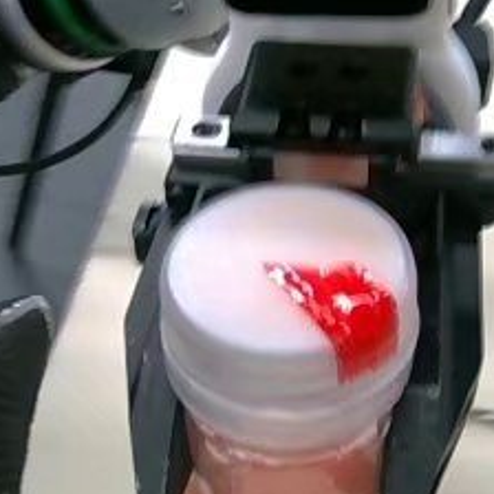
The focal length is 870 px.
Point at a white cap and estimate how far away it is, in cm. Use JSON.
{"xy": [254, 369], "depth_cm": 11.6}
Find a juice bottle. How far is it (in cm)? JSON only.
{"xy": [290, 298], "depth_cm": 12.0}
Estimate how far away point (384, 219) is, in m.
0.135
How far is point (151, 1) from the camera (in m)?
0.305
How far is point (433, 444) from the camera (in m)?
0.141
